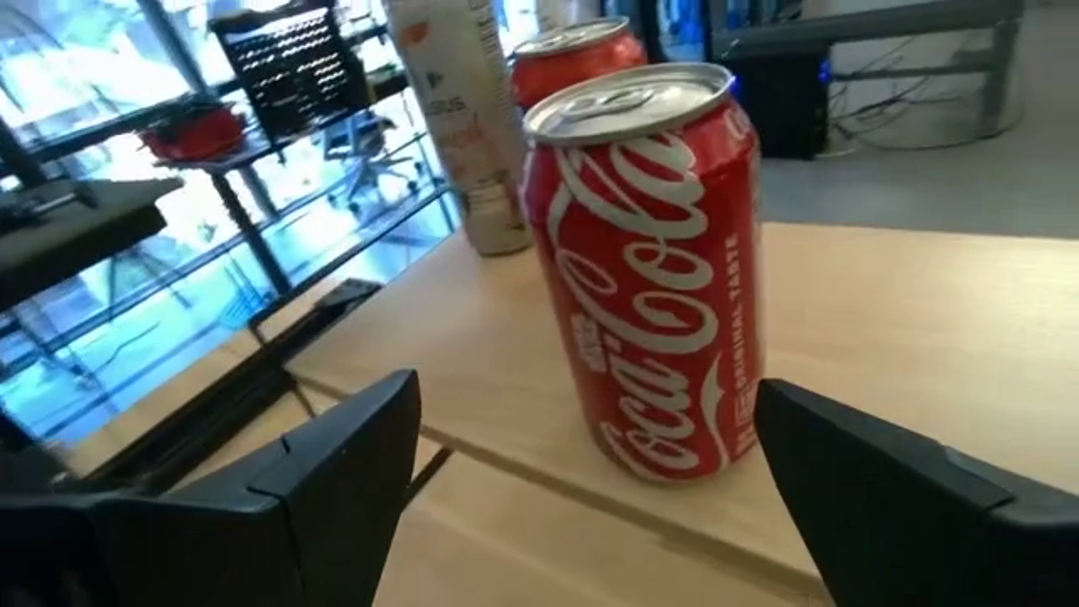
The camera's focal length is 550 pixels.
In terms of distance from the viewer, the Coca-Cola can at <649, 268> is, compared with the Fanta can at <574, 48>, closer.
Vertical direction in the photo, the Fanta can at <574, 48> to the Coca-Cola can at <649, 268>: down.
